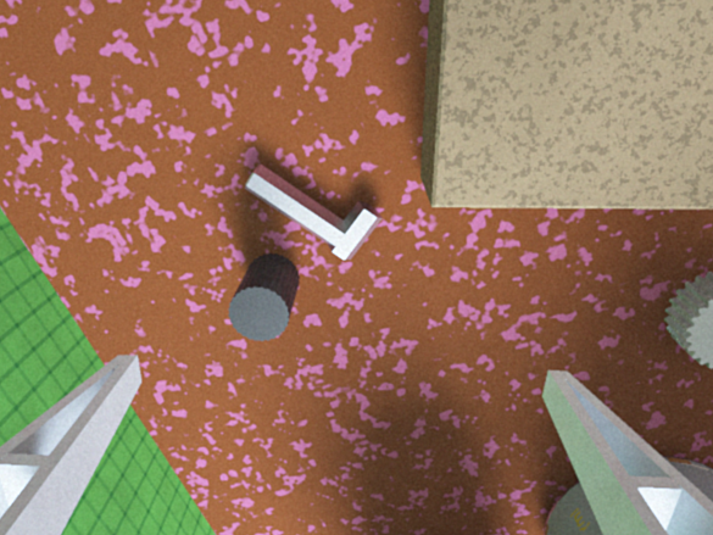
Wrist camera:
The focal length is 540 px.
farther one between the box near (x=580, y=93) and the hex key near (x=315, y=213): the hex key
less depth (the cap near (x=265, y=297) vs the surface at (x=376, y=388)): the cap near (x=265, y=297)
the surface at (x=82, y=180) distance to camera: 16.6 cm
Euclidean distance the surface at (x=237, y=126) to the box near (x=580, y=93): 9.3 cm
